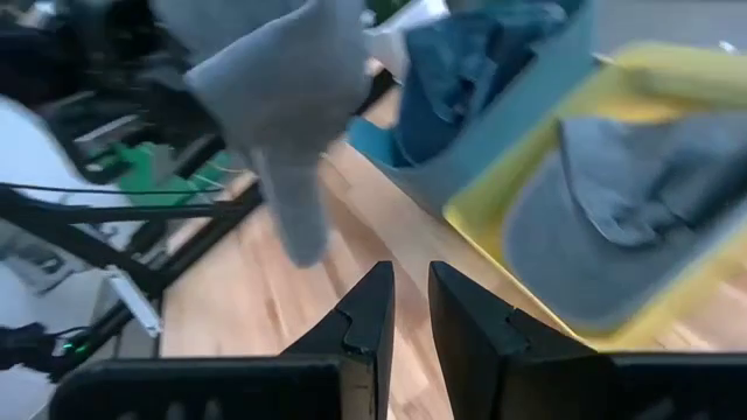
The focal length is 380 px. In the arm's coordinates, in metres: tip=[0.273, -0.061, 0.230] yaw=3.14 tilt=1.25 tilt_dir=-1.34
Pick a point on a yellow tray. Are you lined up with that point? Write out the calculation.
Yellow tray: at (662, 81)
Spot straight below the gripper: below the image
Gap right in the image ≈ 0.181 m
Gap up in the image ≈ 0.287 m
Image right, in the arm's axes = (cos(yaw), sin(yaw)) = (cos(3.14), sin(3.14)) = (-1.000, 0.002)
Image up, in the arm's axes = (-sin(yaw), cos(yaw)) = (-0.002, -1.000)
Move = gap right × image right + gap up × image up = 0.181 × (-1.000, 0.002) + 0.287 × (-0.002, -1.000) = (-0.182, -0.287) m
Goal = tip + move = (0.273, -0.061) + (-0.182, -0.287) = (0.091, -0.348) m
Length of the move = √((-0.182)² + (-0.287)²) = 0.340 m
Lined up (within 0.02 m)? 0.340 ≥ 0.02, so no
